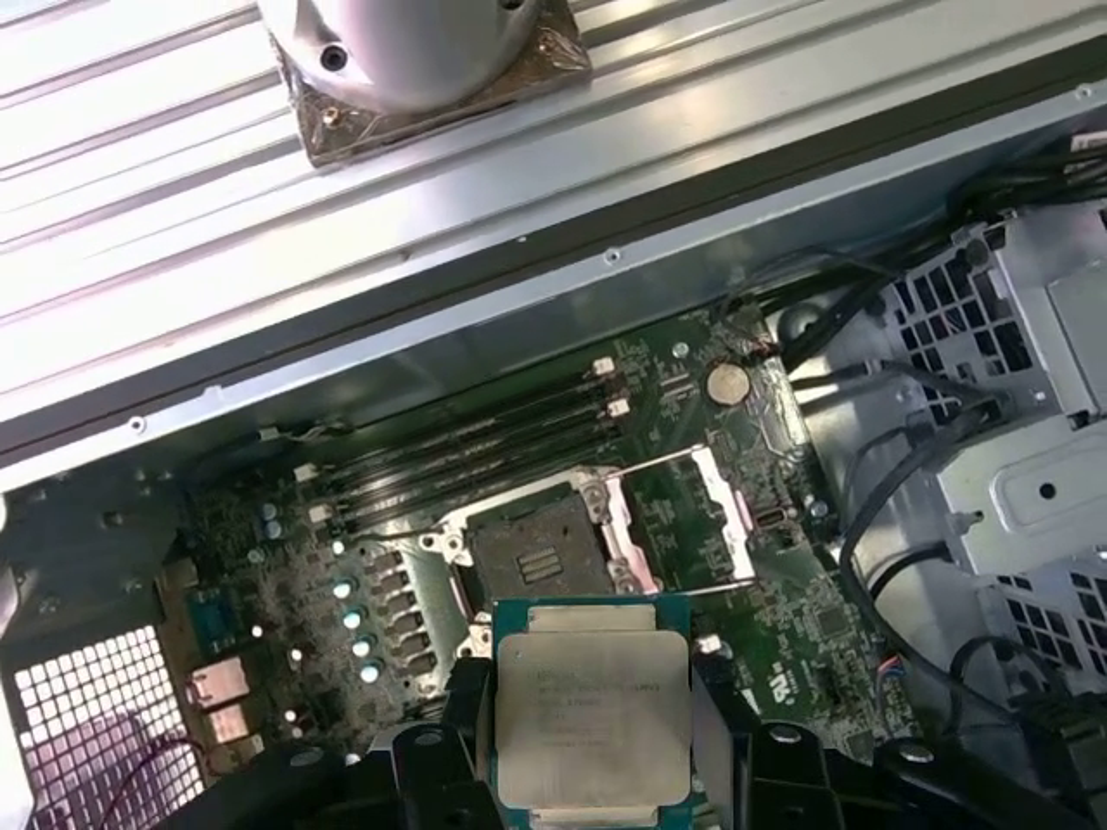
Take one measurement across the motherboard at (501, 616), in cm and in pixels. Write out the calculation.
Physical span: about 30.2 cm
Endpoints: (197, 705), (836, 519)
Span in pixels = sqrt((836 - 197)^2 + (705 - 519)^2) = 666 px
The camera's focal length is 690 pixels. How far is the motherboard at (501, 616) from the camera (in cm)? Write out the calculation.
Depth = focal length * physical span / span in pixels = 690 * 30.2 / 666 = 31.3 cm
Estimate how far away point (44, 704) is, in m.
0.227
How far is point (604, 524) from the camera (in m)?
0.321
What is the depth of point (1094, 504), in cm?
24.5
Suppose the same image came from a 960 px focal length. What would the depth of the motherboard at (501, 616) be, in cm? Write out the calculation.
Depth = focal length * physical span / span in pixels = 960 * 30.2 / 666 = 43.5 cm
